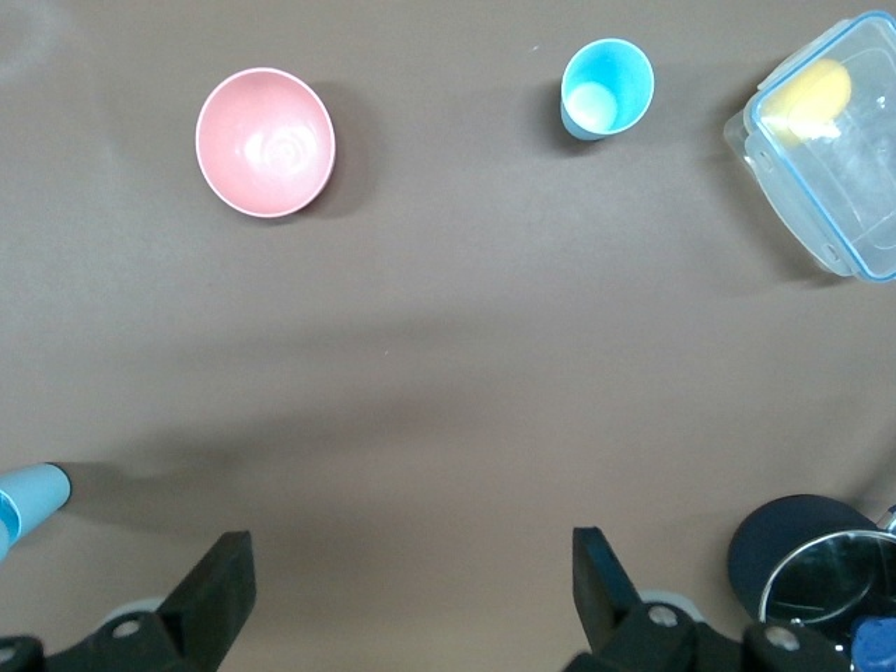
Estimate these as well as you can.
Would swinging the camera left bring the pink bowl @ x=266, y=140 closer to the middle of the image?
Yes

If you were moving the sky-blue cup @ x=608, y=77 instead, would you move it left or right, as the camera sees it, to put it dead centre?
Left

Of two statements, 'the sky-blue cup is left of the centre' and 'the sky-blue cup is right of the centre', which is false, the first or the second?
The first

